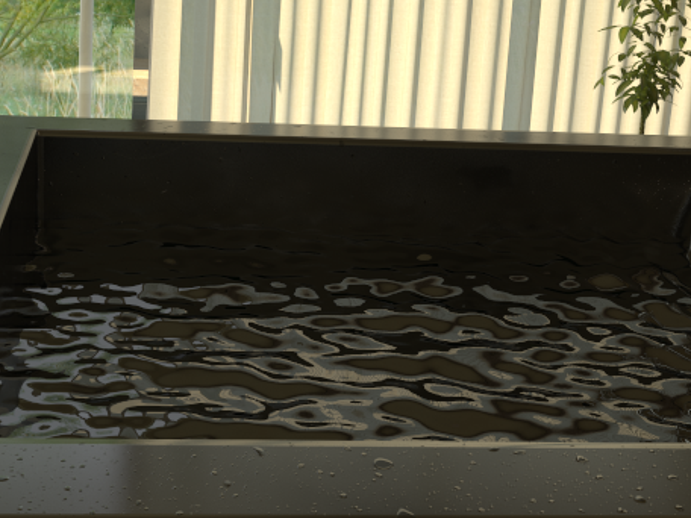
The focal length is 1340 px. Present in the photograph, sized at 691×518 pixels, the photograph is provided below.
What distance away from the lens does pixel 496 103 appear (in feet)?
12.6

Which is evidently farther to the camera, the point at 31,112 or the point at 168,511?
the point at 31,112

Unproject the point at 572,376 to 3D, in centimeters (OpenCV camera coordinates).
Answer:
(19, 10, 117)

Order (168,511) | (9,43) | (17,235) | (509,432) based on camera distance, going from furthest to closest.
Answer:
(9,43)
(17,235)
(509,432)
(168,511)

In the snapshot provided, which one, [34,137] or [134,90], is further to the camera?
[134,90]

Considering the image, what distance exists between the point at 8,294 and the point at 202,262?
303 mm

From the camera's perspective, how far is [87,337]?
1185mm

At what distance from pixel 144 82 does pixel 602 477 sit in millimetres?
3320

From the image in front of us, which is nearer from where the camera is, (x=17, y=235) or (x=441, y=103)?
(x=17, y=235)

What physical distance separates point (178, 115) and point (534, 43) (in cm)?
103

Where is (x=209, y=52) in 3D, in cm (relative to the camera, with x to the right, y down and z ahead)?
(-37, -57, 367)

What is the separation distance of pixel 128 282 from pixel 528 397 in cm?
44

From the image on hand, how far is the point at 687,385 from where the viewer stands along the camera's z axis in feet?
3.80

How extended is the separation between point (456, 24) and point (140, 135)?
2364mm

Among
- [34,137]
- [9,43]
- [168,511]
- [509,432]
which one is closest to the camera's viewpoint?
[168,511]

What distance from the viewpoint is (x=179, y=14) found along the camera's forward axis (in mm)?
3640

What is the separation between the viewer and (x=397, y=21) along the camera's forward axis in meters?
3.73

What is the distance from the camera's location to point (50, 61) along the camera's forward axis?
12.5 ft

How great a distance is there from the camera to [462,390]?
112cm

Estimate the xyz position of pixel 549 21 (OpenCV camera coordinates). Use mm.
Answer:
(576, -673, 3821)

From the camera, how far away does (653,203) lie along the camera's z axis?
1.65 m

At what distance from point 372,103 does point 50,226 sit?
2315mm

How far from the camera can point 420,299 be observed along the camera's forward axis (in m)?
1.37
